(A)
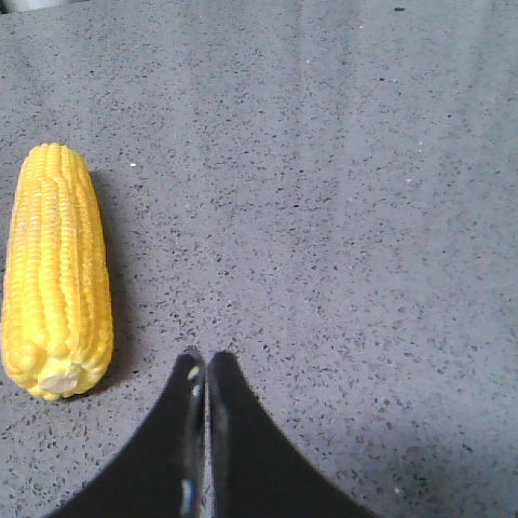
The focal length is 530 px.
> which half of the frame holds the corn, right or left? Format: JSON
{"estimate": "left"}
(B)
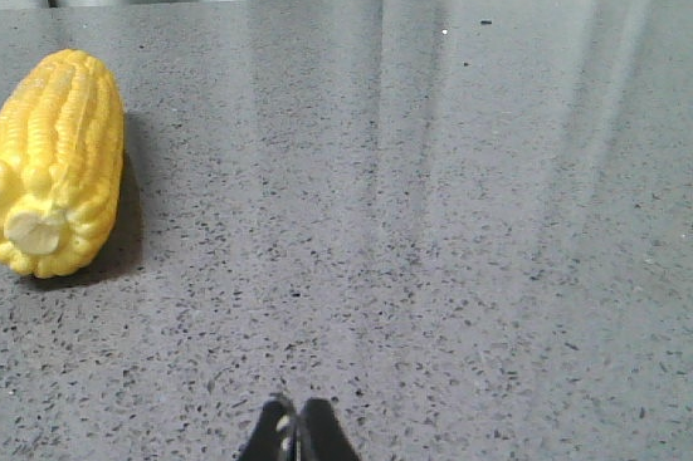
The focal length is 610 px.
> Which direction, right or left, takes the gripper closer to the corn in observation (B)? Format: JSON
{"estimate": "left"}
